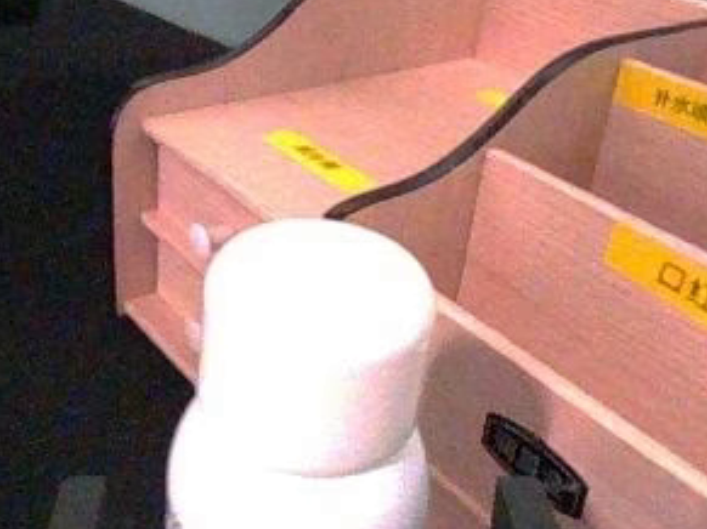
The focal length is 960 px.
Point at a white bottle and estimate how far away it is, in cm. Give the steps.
Location: (297, 481)
Edge pixels: (168, 467), (425, 477)
Apparent span = √((425 − 168)² + (477 − 467)²) = 257 px
Actual span ≈ 4.1 cm
Distance = focal length × actual span ÷ apparent span = 960 × 4.1 ÷ 257 = 15.3 cm
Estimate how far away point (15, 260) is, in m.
0.414
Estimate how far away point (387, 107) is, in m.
0.376
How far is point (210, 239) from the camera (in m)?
0.314
